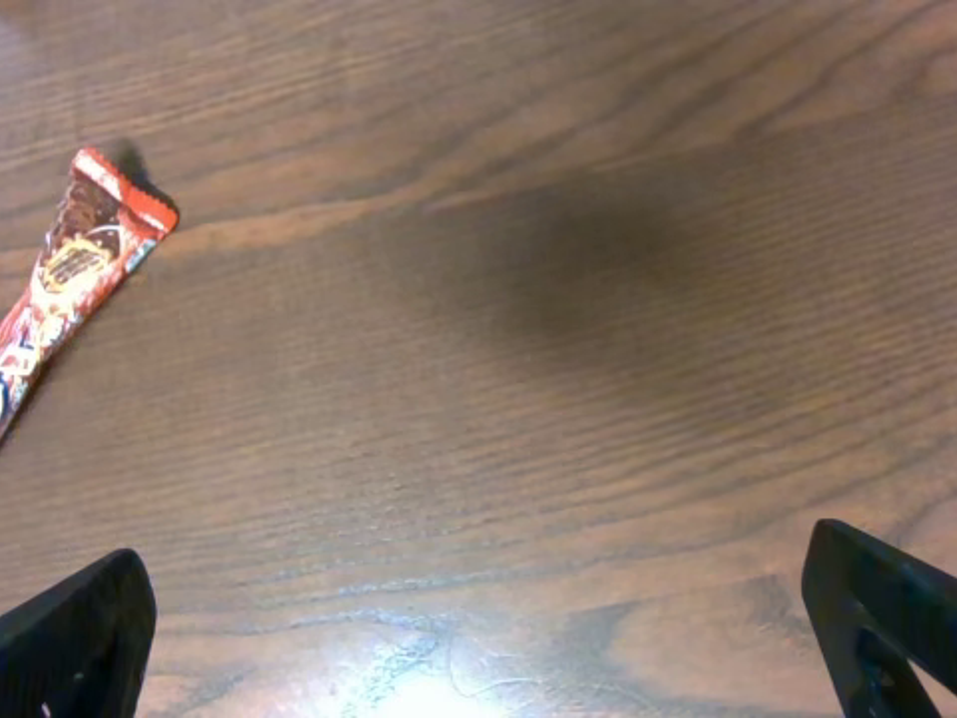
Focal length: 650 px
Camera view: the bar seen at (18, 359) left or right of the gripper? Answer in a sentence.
Aligning the TCP with the bar seen at (18, 359) requires a shift to the left.
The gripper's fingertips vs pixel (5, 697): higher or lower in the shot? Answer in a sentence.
In the shot, the gripper's fingertips appear higher than pixel (5, 697).
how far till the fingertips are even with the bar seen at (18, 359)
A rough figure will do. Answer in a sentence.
Along where the gripper points, the separation between its tips and the bar seen at (18, 359) is 19 centimeters.
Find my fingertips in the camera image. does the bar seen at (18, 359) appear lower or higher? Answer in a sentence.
In the camera image, the bar seen at (18, 359) appears higher than the fingertips.
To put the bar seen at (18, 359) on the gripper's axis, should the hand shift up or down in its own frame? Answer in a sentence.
For pointing at the bar seen at (18, 359), the required vertical shift in gripper coordinates is down.
